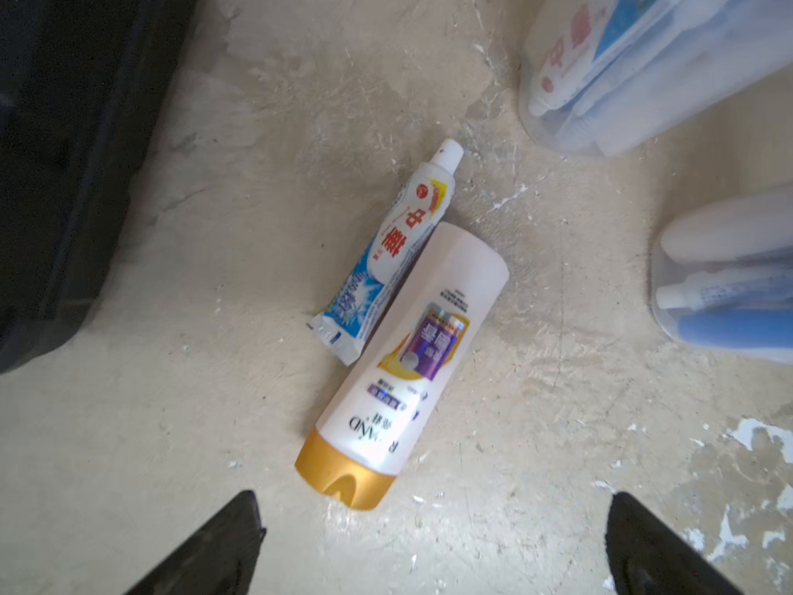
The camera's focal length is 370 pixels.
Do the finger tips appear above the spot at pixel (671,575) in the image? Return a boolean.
true
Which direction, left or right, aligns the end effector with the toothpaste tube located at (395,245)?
left
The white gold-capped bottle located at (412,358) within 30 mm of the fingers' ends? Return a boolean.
false
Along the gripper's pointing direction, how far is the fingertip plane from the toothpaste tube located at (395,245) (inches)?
3.5 in
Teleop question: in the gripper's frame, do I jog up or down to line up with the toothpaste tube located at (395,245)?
up
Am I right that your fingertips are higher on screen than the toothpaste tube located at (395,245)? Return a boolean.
false
